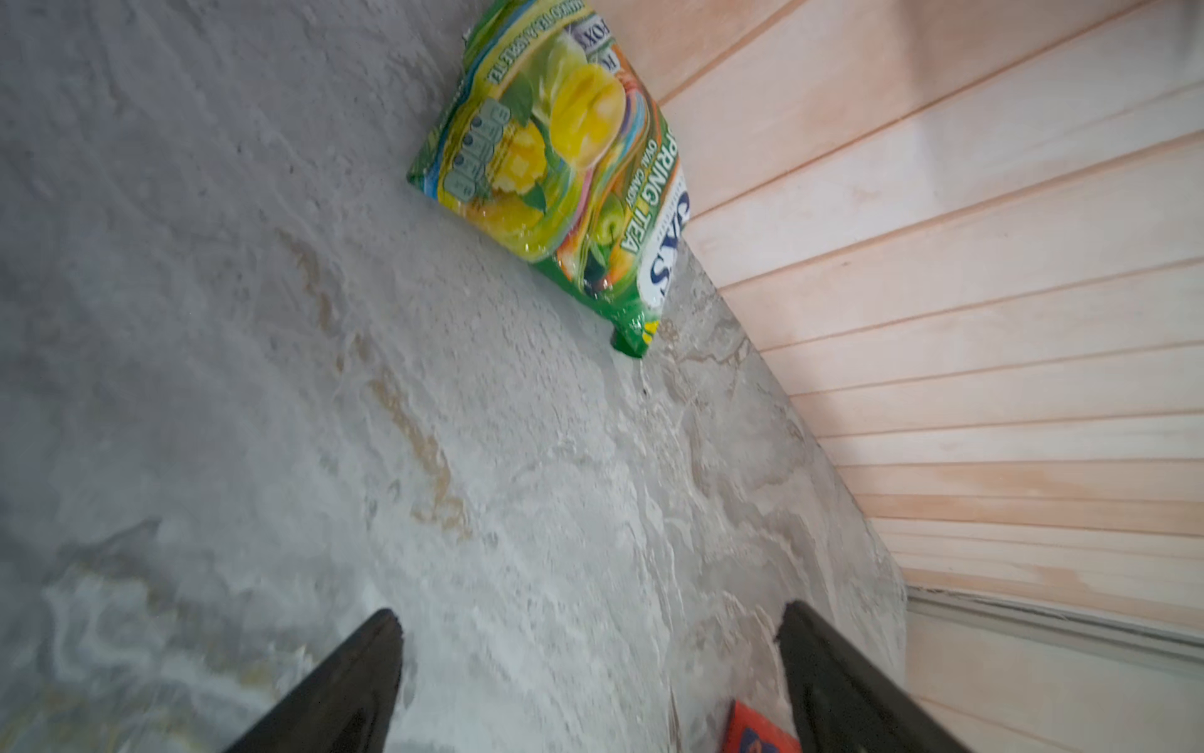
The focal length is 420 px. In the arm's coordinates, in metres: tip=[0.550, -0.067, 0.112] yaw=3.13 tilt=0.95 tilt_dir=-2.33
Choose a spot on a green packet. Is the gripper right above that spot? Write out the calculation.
Green packet: at (545, 158)
Spot straight below the gripper: (415, 565)
Gap right in the image ≈ 0.031 m
Gap up in the image ≈ 0.159 m
Image right, in the arm's axes = (cos(yaw), sin(yaw)) = (cos(3.13), sin(3.13)) = (-1.000, 0.012)
Image up, in the arm's axes = (-sin(yaw), cos(yaw)) = (-0.012, -1.000)
Move = gap right * image right + gap up * image up = 0.031 * (-1.000, 0.012) + 0.159 * (-0.012, -1.000) = (-0.033, -0.159) m
Goal = tip + move = (0.550, -0.067) + (-0.033, -0.159) = (0.517, -0.226) m
Length of the move = sqrt((-0.033)^2 + (-0.159)^2) = 0.162 m
Lined up (within 0.02 m)? 0.162 >= 0.02, so no
